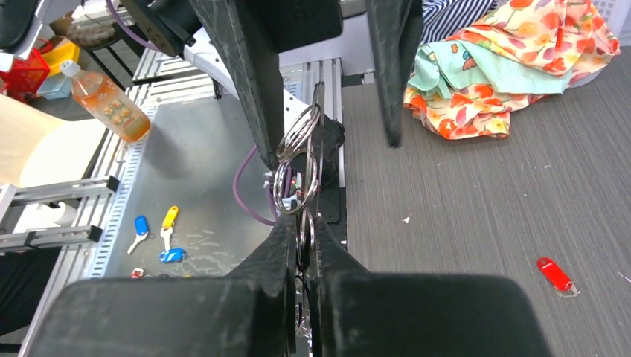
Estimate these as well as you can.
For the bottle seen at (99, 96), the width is 0.078 meters.
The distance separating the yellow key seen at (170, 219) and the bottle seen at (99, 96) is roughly 0.289 meters.
